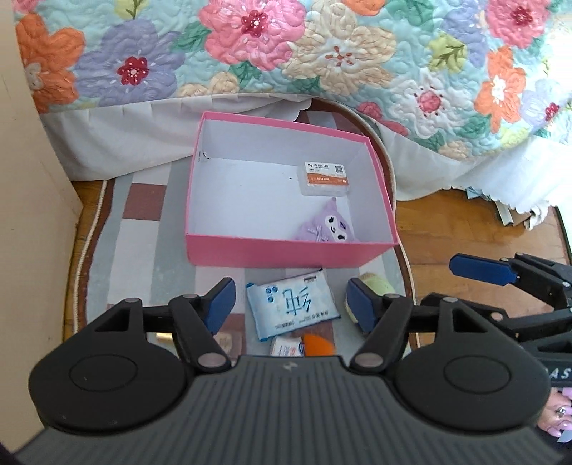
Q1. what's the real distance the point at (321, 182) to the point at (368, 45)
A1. The point at (368, 45) lies at a distance from the point at (321, 182) of about 24.2 centimetres.

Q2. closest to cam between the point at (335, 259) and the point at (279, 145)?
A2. In the depth comparison of the point at (335, 259) and the point at (279, 145), the closer one is the point at (335, 259).

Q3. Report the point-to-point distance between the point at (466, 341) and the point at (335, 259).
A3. The Euclidean distance from the point at (466, 341) to the point at (335, 259) measures 32.4 centimetres.

